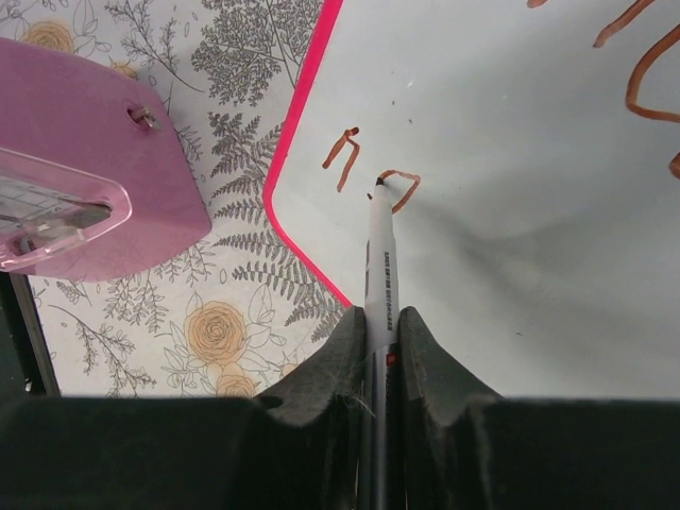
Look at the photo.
(1) What's the difference between how far point <395, 181> is and how far point <582, 261> is from the camera?
A: 12.9 cm
B: 3.3 cm
C: 6.6 cm
D: 1.7 cm
Solution: B
(2) Range to point <551, 216>?
A: 21.2 cm
B: 14.2 cm
Solution: B
(3) Where along the depth axis is point <10, 435>, counting from the camera?
A: 3.5 cm
B: 1.6 cm
Solution: A
(4) In this picture, how far from the camera is point <78, 222>?
A: 23.4 cm
B: 32.9 cm
C: 46.3 cm
Solution: A
